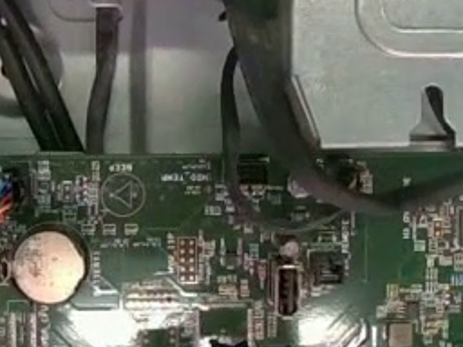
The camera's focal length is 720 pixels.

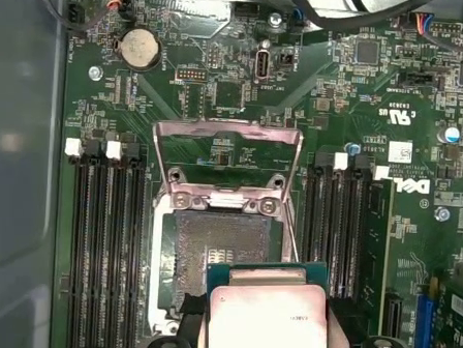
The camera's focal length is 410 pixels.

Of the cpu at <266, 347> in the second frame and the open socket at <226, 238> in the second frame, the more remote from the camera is the open socket.
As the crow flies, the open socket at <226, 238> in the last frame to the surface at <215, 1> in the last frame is 12.9 centimeters.
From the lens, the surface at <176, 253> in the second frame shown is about 22.4 centimeters away.
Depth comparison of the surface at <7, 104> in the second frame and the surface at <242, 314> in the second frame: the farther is the surface at <7, 104> in the second frame.
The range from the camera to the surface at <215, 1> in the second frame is 21.8 centimeters.
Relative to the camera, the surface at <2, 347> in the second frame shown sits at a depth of 19.2 centimeters.
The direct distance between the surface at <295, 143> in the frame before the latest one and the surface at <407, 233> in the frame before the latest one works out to 8.9 centimeters.
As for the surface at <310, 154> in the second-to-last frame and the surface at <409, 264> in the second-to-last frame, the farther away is the surface at <409, 264> in the second-to-last frame.
